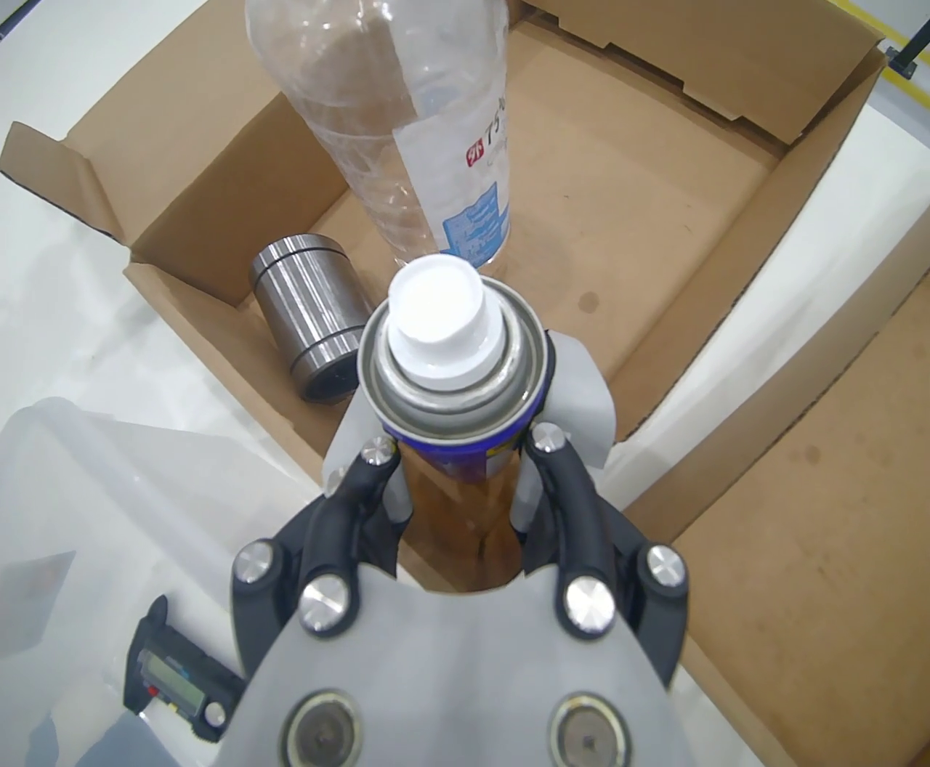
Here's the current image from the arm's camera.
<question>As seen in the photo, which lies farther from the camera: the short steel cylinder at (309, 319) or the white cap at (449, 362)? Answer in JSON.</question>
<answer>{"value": "short steel cylinder"}</answer>
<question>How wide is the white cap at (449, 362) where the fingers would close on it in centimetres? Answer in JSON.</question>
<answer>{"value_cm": 2.4}</answer>
